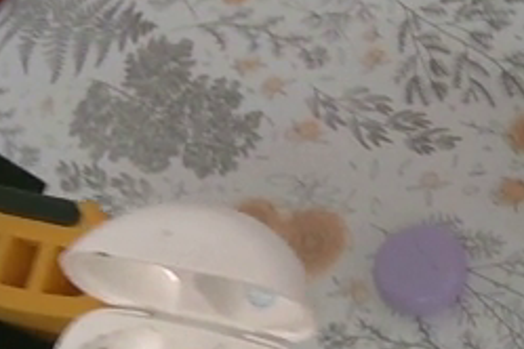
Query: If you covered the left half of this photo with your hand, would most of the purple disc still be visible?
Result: yes
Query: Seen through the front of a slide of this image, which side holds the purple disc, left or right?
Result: right
